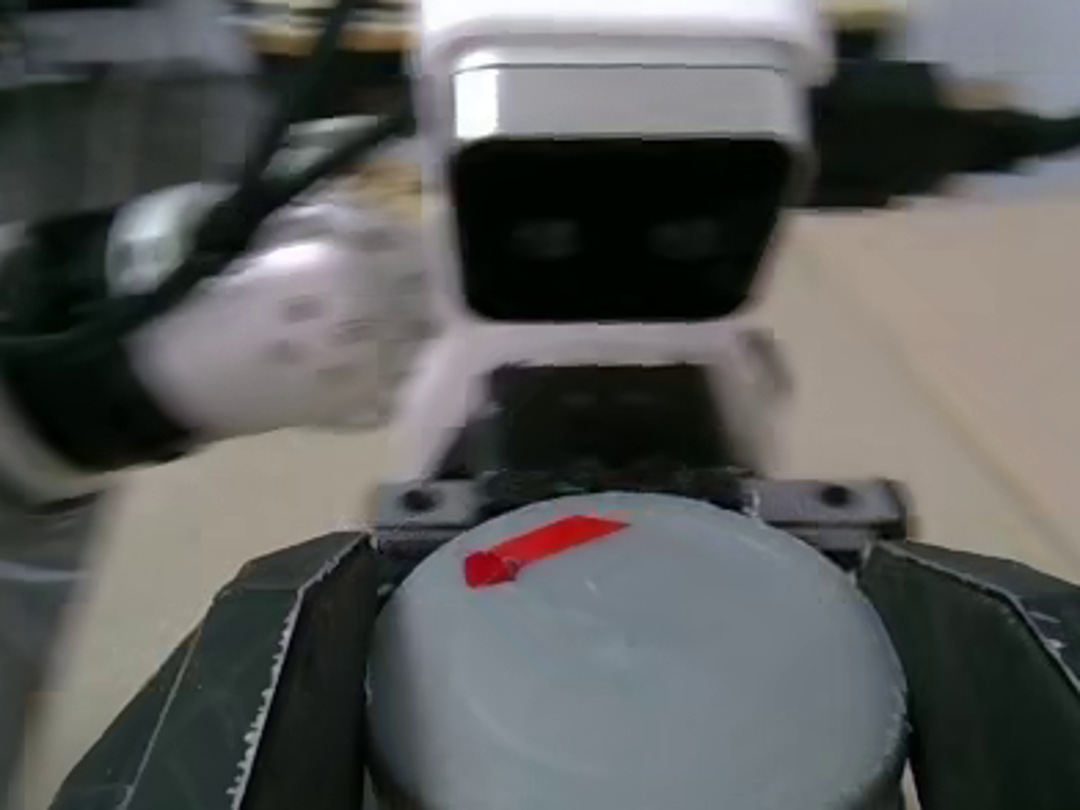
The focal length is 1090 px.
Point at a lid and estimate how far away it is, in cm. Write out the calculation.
Pixel: (635, 723)
Edges: (370, 725), (905, 725)
Size in the image = 905 - 370 = 535 px
Real size: about 4.2 cm
Distance = focal length * real size / size in the image = 1090 * 4.2 / 535 = 8.6 cm
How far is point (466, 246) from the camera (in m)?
0.141
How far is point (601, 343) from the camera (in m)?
0.161
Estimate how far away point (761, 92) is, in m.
0.122
